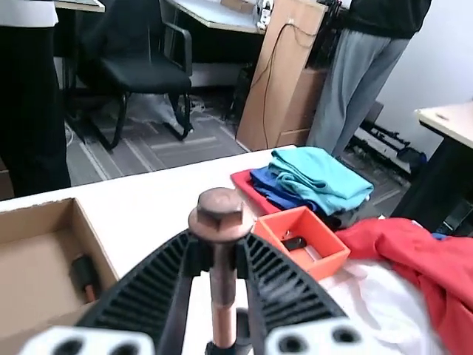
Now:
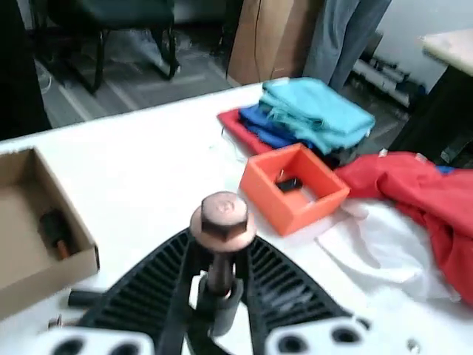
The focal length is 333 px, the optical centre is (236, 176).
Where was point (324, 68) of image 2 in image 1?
[330, 135]
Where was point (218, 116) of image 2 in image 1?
[231, 176]
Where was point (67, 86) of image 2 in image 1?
[87, 143]
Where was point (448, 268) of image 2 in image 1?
[444, 331]
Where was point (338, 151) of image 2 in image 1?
[340, 213]
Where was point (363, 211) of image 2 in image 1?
[362, 271]
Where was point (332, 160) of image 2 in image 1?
[334, 222]
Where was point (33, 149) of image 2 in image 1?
[74, 198]
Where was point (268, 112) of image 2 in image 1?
[277, 174]
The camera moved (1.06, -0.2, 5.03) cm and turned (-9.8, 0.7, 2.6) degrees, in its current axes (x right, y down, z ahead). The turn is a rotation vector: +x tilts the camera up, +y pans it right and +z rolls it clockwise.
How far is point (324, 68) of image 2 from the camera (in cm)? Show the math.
In image 1: (330, 135)
Lens distortion: small
Without the rotation = (330, 135) rotated by (9.8, -0.7, -2.6) degrees = (326, 71)
Disparity in y = 71 − 68 = 3 px, too small to triangulate
Depth by eye ≈ 165.3 cm
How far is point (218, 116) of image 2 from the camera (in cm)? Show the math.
In image 1: (231, 176)
Lens distortion: small
Without the rotation = (231, 176) rotated by (9.8, -0.7, -2.6) degrees = (226, 119)
Disparity in x = 226 − 218 = 8 px, too small to triangulate
Depth by eye ≈ 55.3 cm
